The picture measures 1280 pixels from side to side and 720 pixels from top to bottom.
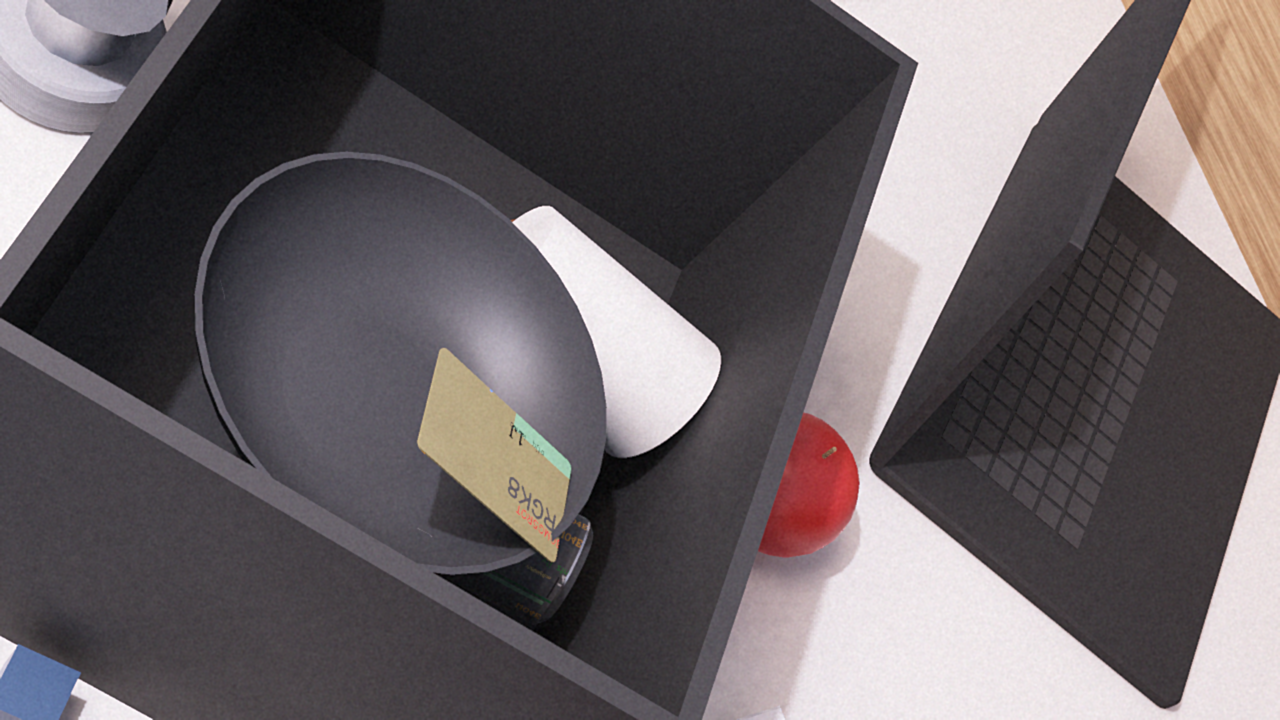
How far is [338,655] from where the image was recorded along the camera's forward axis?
0.71 m

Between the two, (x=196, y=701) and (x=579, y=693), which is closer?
(x=579, y=693)

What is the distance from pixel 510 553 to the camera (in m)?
0.75

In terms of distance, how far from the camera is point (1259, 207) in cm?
135.2

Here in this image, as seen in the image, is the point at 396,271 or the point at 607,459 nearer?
the point at 396,271

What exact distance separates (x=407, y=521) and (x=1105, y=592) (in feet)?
1.72

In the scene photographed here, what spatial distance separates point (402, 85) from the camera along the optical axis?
103.7 cm

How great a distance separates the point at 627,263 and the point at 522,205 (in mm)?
70

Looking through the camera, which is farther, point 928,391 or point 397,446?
point 928,391

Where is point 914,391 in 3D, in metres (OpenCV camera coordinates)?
(0.161, 0.018, 1.083)

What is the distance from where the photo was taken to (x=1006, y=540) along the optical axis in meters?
1.10

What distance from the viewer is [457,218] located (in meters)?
0.83

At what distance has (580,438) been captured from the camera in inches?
31.90

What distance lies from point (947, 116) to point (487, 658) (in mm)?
709

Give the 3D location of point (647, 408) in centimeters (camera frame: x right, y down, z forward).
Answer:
(0.4, 2.3, 86.9)

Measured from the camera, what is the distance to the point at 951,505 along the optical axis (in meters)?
1.09

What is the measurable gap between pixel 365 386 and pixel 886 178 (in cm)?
51.9
